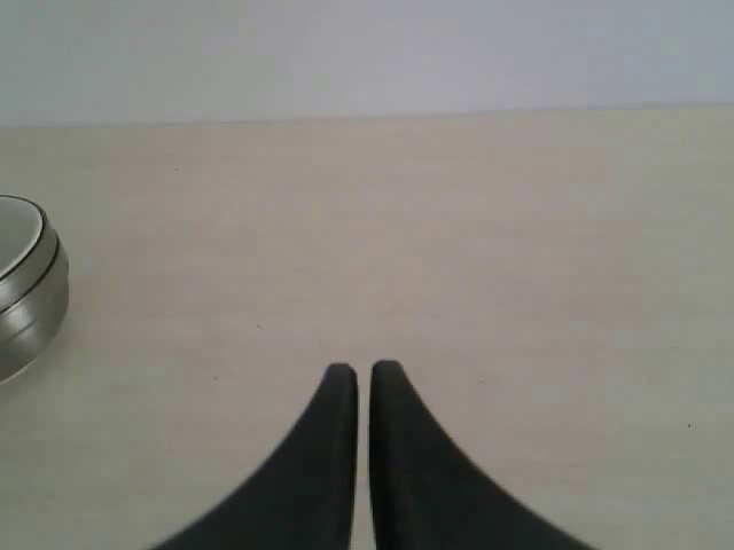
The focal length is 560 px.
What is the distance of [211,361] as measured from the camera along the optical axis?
0.365 metres

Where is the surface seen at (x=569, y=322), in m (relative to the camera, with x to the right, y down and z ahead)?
(0.135, 0.046, 0.375)

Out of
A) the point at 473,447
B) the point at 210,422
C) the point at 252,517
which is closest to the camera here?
the point at 252,517

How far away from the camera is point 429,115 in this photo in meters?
0.665

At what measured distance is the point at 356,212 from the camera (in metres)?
0.500

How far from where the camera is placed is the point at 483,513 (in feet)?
0.219

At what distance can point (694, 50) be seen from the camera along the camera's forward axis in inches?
23.89

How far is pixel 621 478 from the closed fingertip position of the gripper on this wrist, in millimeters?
224

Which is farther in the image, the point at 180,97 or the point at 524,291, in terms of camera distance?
the point at 180,97

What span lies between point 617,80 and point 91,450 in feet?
2.010

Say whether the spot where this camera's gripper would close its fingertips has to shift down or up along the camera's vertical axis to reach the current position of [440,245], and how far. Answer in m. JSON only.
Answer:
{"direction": "up", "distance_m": 0.037}

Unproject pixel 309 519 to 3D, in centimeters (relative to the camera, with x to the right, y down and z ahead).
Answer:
(-0.6, 3.0, 6.4)

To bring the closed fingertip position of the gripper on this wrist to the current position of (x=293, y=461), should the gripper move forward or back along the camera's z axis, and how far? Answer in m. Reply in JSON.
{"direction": "back", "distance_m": 0.042}

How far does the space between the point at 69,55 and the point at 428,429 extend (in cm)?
69.4

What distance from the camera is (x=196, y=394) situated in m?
0.343

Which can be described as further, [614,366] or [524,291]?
[524,291]

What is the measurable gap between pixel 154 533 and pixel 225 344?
12.6cm

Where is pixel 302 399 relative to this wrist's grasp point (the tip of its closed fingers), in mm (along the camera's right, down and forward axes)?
(-37, 55, 216)

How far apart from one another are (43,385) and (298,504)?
35.3 cm

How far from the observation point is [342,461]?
79mm

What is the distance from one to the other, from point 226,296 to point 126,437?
124mm

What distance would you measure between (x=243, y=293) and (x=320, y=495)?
358 millimetres

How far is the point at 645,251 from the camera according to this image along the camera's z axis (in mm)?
431

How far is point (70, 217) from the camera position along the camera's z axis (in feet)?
1.709

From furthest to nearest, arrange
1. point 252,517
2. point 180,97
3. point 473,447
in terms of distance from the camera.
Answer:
point 180,97 → point 473,447 → point 252,517

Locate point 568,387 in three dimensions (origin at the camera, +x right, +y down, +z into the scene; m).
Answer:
(0.118, 0.079, 0.332)
